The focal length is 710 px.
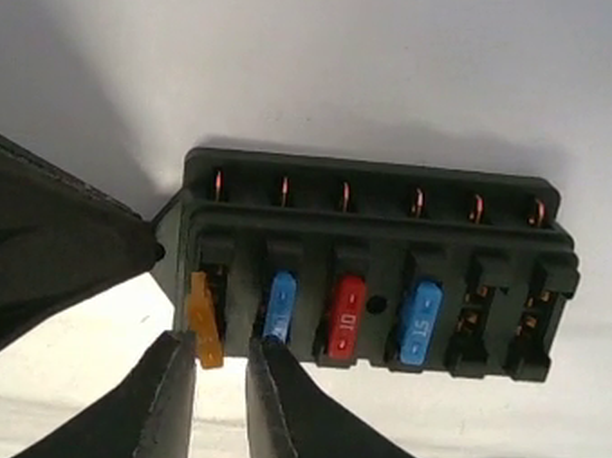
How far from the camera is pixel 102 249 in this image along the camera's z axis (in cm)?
16.2

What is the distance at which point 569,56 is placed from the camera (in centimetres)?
17.8

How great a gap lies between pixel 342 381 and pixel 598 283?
7.6 cm

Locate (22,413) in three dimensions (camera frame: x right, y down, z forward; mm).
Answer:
(-85, 55, 202)

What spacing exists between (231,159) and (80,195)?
0.038 metres

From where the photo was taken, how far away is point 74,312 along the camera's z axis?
0.625 feet

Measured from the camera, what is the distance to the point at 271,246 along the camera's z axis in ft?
0.517

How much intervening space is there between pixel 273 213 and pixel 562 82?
0.257 ft

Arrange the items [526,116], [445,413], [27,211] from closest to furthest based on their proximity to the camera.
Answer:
[27,211]
[526,116]
[445,413]

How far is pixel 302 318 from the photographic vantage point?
6.61 inches

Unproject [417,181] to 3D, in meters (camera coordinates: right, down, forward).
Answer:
(0.027, -0.011, 0.176)

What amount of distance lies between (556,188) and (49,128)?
0.130 m

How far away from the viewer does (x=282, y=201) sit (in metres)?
0.171

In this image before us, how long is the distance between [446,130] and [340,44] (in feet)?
0.115

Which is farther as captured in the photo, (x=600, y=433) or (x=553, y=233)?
(x=600, y=433)

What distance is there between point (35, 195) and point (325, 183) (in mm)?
68

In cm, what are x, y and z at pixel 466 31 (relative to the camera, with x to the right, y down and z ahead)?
(3.7, -4.6, 17.3)

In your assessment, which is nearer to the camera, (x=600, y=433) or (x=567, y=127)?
(x=567, y=127)

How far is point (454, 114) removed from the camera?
18.1 cm

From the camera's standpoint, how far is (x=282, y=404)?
100 mm

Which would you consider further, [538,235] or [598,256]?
[598,256]

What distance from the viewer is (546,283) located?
0.169 metres

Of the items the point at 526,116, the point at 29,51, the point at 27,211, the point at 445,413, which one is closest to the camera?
the point at 27,211
